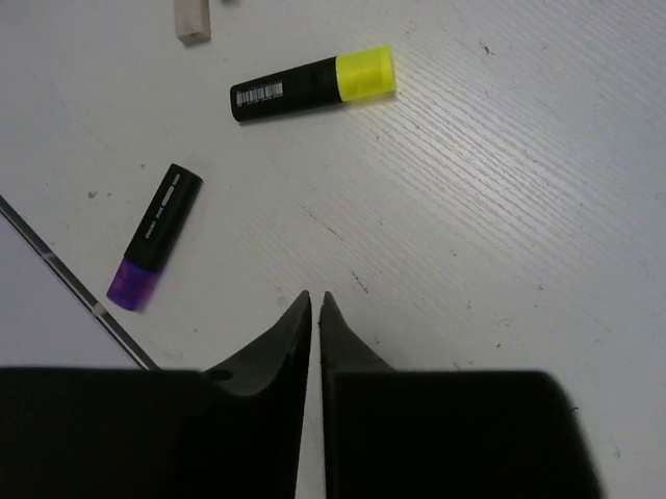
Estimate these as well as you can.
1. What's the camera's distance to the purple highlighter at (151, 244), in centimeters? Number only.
27
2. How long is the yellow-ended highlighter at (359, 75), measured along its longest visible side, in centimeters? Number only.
10
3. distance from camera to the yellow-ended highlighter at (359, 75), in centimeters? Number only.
23
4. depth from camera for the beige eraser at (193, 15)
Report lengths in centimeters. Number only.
27
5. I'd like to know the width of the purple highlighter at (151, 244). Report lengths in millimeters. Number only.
26
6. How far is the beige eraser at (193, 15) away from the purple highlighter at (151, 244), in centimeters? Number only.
16
